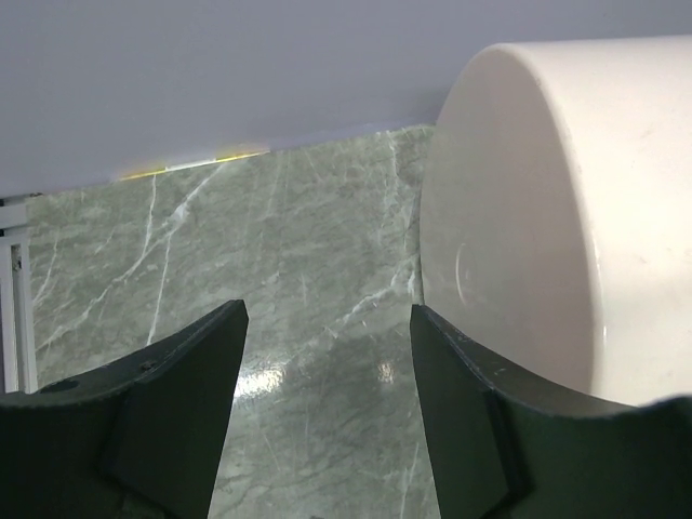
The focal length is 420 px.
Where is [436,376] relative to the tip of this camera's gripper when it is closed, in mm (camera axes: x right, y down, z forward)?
(30, 13, -38)

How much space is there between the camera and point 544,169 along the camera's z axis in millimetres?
155

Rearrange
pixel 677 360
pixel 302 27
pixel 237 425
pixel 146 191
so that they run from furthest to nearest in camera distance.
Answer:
pixel 146 191 > pixel 237 425 > pixel 302 27 > pixel 677 360

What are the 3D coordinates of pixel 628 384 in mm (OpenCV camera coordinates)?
(91, 39, 133)

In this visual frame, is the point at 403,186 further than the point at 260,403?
Yes

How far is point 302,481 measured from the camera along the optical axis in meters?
0.34

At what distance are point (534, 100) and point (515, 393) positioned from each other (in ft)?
0.42

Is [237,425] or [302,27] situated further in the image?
[237,425]

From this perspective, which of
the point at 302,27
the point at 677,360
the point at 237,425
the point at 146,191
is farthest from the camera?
the point at 146,191

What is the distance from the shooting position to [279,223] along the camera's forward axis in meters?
0.39

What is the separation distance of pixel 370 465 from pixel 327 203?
0.747ft

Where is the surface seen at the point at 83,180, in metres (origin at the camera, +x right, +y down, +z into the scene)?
(-0.240, -0.076, 0.385)

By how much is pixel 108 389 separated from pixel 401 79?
13.87 inches

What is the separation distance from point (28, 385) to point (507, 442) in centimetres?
40.2

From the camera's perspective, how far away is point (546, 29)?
1.126ft

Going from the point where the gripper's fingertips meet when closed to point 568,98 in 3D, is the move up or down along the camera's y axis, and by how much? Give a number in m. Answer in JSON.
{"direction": "up", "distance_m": 0.076}

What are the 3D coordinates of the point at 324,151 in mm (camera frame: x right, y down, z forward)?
(-19, -106, 406)

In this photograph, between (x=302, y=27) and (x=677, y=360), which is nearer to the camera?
(x=677, y=360)

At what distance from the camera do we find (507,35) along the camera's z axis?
340mm

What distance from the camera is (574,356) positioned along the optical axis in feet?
0.48

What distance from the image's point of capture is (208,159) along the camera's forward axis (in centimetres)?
39.7

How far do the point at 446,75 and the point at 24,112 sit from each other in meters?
0.33

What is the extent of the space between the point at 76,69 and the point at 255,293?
20.7 cm

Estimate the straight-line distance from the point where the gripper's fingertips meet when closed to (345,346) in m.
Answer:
0.22

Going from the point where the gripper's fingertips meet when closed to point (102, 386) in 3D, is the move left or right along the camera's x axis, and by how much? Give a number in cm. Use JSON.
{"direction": "left", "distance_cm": 3.7}

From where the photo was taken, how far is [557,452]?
51 millimetres

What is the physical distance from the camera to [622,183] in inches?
5.35
